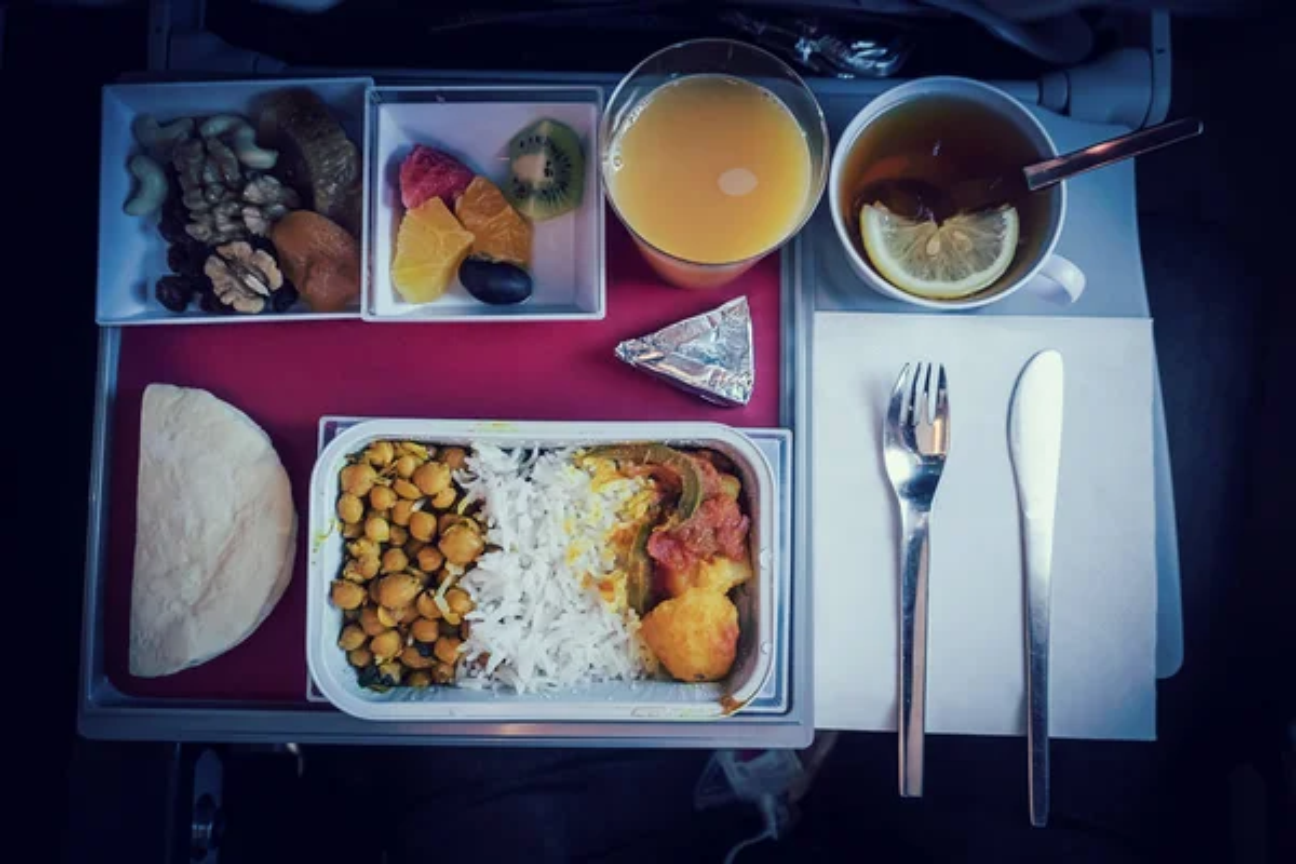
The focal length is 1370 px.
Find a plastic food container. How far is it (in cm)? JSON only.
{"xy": [562, 700], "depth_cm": 49.1}
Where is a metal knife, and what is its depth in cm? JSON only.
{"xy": [1035, 536], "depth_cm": 54.1}
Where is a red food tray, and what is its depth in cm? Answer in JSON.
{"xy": [402, 389], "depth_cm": 54.4}
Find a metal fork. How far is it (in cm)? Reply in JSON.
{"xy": [916, 493], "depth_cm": 53.8}
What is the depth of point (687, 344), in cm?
53.5
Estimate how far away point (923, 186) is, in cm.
53.3
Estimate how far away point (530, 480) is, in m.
0.518
